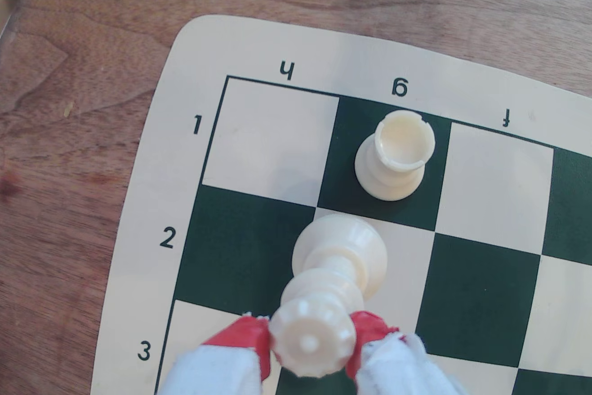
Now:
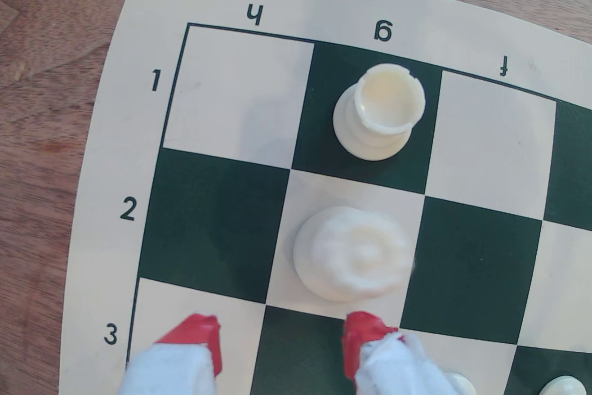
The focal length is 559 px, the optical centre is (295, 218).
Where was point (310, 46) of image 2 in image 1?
[335, 99]
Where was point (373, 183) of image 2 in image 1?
[390, 221]
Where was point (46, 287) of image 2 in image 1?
[85, 306]
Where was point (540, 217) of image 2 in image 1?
[539, 252]
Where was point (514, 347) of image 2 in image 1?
[515, 369]
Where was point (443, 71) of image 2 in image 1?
[452, 123]
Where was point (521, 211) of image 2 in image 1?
[521, 246]
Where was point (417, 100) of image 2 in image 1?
[428, 141]
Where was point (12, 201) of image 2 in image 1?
[57, 226]
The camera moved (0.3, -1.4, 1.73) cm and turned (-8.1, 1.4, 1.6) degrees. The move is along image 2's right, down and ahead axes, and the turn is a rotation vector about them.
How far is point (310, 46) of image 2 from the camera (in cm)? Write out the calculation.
Match in image 1: (335, 99)
Lens distortion: too large to triangulate
Depth by eye ≈ 14.9 cm
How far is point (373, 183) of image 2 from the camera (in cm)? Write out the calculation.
Match in image 1: (390, 221)
Lens distortion: small
Without the rotation = (390, 221) rotated by (8.1, -1.4, -1.6) degrees = (376, 139)
Parallax in y = 139 - 183 = -44 px
Pixels from centre = 139 - 218 = -79 px
Depth = (focal length × move down - pixels from centre × move ahead) / parallax = (559 × (-1.4) - (-79) × 1.73) / (-44) = (-782.6 - (-136.67)) / (-44) = -645.93 / (-44) = 14.7 cm
